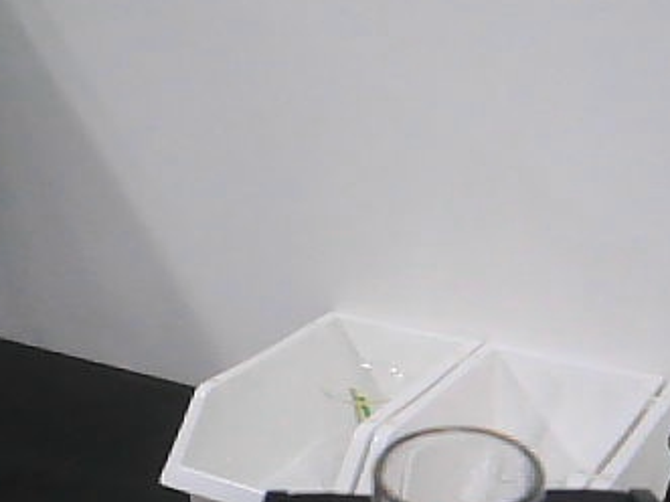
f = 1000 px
1. Less than 0.7 meters between the lens and the point at (25, 308)?
A: Yes
B: No
B: No
2. For this image, determine the depth of the point at (84, 90).
A: 0.55 meters
B: 1.02 meters
B: 1.02 meters
3. By what amount is the point at (96, 268) deeper than the point at (428, 221)?
A: 0.12 meters
B: 0.24 meters
B: 0.24 meters
4. From this vantage point, how far off is the point at (476, 494)?
A: 0.06 meters
B: 0.04 meters
C: 0.02 meters
D: 0.10 meters
D: 0.10 meters
5. How much distance lies between the point at (476, 494) and the point at (624, 11), point to point?
A: 0.66 meters
B: 1.30 meters
A: 0.66 meters
6. Depth reading at the point at (624, 11)?
A: 1.64 meters
B: 0.70 meters
C: 1.07 meters
B: 0.70 meters
7. How far into the scene is the point at (150, 288), counting from the camera?
A: 0.35 meters
B: 0.61 meters
C: 1.04 meters
C: 1.04 meters
